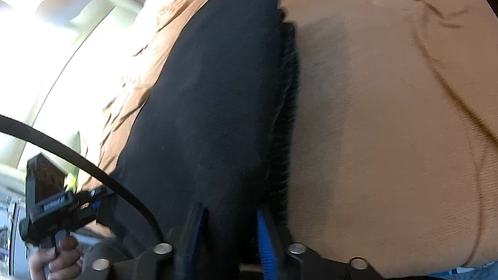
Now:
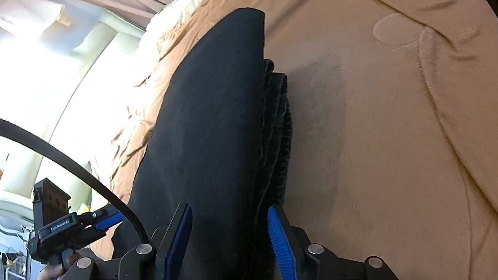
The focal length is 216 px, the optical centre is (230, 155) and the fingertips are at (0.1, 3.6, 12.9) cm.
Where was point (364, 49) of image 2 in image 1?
[365, 12]
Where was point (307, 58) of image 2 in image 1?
[313, 18]
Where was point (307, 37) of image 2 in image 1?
[313, 3]
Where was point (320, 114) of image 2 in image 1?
[325, 57]
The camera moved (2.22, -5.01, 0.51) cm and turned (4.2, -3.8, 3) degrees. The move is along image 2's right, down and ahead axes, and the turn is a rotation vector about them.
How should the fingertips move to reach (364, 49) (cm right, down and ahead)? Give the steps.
Match in image 1: (365, 12)
Lens distortion: too large to triangulate
Estimated depth ≈ 15.2 cm
Right of the camera ≈ 12.3 cm
Down from the camera ≈ -9.8 cm
Offset = (right, down, depth) - fingertips = (12.3, -9.8, 15.2) - (0.1, 3.6, 12.9) = (12.2, -13.4, 2.3) cm
Would closing now pinch that exact spot? no
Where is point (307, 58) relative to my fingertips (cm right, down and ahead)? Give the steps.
Match in image 1: (313, 18)
Lens distortion: too large to triangulate
Estimated depth ≈ 20.4 cm
Right of the camera ≈ 8.2 cm
Down from the camera ≈ -10.4 cm
Offset = (right, down, depth) - fingertips = (8.2, -10.4, 20.4) - (0.1, 3.6, 12.9) = (8.1, -14.0, 7.5) cm
Would closing now pinch that exact spot? no
